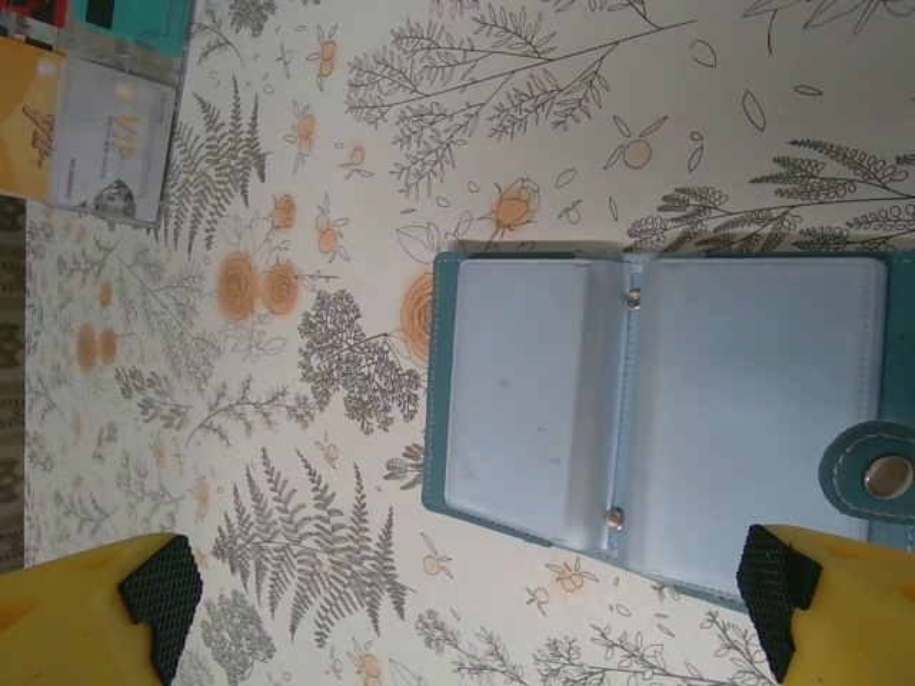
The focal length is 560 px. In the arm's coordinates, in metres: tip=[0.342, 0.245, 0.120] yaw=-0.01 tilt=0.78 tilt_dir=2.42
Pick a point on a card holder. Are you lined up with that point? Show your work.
Card holder: pixel (658, 400)
Where the gripper would land if lowered vertically: (656, 466)
Gap right in the picture ≈ 0.002 m
Gap up in the picture ≈ 0.020 m
Picture right, in the arm's axes = (cos(yaw), sin(yaw)) = (cos(-0.01), sin(-0.01)) = (1.000, -0.010)
Picture up, in the arm's axes = (-sin(yaw), cos(yaw)) = (0.010, 1.000)
Move = gap right · picture right + gap up · picture up = 0.002 · (1.000, -0.010) + 0.020 · (0.010, 1.000) = (0.002, 0.020) m
New position = tip + move = (0.342, 0.245) + (0.002, 0.020) = (0.344, 0.265) m
Length of the move = √(0.002² + 0.020²) = 0.02010 m
Lined up (within 0.02 m)? 0.02010 ≥ 0.02, so no
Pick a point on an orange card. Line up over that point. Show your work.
Orange card: pixel (29, 122)
Where the gripper would land if lowered vertically: (656, 466)
Gap right in the picture ≈ -0.339 m
Gap up in the picture ≈ 0.180 m
Picture right, in the arm's axes = (cos(yaw), sin(yaw)) = (cos(-0.01), sin(-0.01)) = (1.000, -0.010)
Picture up, in the arm's axes = (-sin(yaw), cos(yaw)) = (0.010, 1.000)
Move = gap right · picture right + gap up · picture up = -0.339 · (1.000, -0.010) + 0.180 · (0.010, 1.000) = (-0.337, 0.183) m
New position = tip + move = (0.342, 0.245) + (-0.337, 0.183) = (0.005, 0.428) m
Length of the move = √((-0.337)² + 0.183²) = 0.383 m
Lined up to begin with (within 0.02 m)? 0.383 ≥ 0.02, so no
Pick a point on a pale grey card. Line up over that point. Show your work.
Pale grey card: pixel (115, 143)
Where the gripper would land if lowered vertically: (656, 466)
Gap right in the picture ≈ -0.318 m
Gap up in the picture ≈ 0.174 m
Picture right, in the arm's axes = (cos(yaw), sin(yaw)) = (cos(-0.01), sin(-0.01)) = (1.000, -0.010)
Picture up, in the arm's axes = (-sin(yaw), cos(yaw)) = (0.010, 1.000)
Move = gap right · picture right + gap up · picture up = -0.318 · (1.000, -0.010) + 0.174 · (0.010, 1.000) = (-0.316, 0.177) m
New position = tip + move = (0.342, 0.245) + (-0.316, 0.177) = (0.026, 0.422) m
Length of the move = √((-0.316)² + 0.177²) = 0.362 m
Lined up to begin with (within 0.02 m)? 0.362 ≥ 0.02, so no
